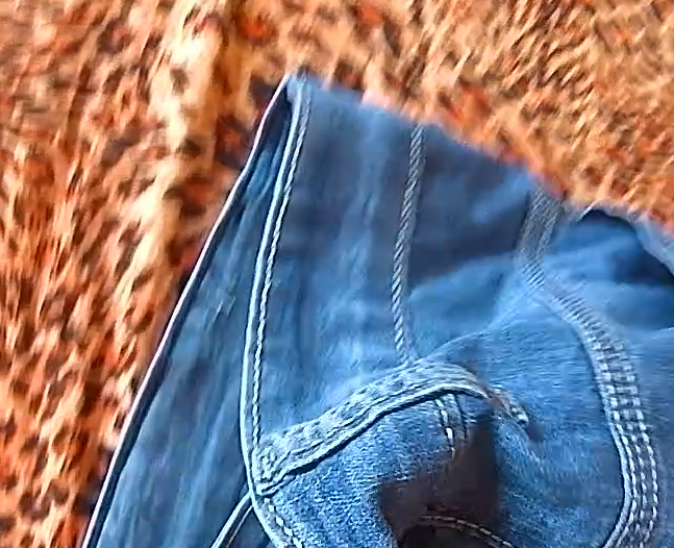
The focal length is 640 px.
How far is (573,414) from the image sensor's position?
95 mm

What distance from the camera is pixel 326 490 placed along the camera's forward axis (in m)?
0.09

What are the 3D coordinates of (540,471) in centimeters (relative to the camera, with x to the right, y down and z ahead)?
(3.2, 3.0, 9.2)

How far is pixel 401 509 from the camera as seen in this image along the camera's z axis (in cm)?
8.7

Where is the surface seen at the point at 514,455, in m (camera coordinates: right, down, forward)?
(0.027, 0.027, 0.092)

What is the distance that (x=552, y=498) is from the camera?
0.303 feet

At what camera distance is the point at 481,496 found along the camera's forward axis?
0.306 ft

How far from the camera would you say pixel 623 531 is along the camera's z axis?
91 mm

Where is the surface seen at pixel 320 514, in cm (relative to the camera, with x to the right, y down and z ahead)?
(-0.3, 3.4, 8.6)

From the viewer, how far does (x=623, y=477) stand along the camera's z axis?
93mm

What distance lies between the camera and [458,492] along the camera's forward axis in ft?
0.30

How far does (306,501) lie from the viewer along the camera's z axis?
0.09m

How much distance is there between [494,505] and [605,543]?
21mm
